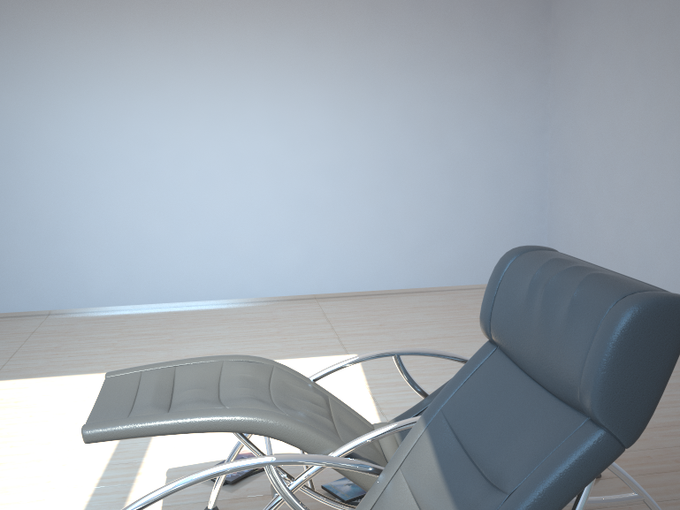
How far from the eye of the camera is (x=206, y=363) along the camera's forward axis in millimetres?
3020

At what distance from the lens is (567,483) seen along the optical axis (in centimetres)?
158

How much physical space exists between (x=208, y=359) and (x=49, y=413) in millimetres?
1973

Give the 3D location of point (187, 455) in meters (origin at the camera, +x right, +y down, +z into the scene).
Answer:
(-0.76, 1.00, 3.91)

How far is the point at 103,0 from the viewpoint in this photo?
22.0 ft

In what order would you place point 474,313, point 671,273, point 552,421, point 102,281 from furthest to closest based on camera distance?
1. point 102,281
2. point 474,313
3. point 671,273
4. point 552,421

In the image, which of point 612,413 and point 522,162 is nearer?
point 612,413

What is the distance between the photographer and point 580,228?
6926 mm

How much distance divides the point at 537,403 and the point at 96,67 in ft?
19.3

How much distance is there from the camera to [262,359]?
3.12 metres

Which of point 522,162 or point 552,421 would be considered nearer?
point 552,421

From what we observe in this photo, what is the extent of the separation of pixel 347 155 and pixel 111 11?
7.71 ft

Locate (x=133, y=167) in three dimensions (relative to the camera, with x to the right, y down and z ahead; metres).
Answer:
(-1.80, -0.77, 6.96)

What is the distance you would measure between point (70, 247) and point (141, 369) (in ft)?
14.2

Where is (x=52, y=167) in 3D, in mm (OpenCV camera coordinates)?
(-2471, -751, 6862)

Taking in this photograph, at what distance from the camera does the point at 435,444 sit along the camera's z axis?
6.89ft

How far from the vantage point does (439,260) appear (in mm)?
7528

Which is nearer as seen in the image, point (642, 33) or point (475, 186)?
point (642, 33)

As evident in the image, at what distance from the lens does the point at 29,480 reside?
12.1 feet

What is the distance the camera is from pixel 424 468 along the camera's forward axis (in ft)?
6.83

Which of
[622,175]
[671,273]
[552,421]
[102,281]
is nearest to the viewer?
[552,421]

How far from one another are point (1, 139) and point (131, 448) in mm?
3825

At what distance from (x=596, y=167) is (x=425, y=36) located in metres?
1.96
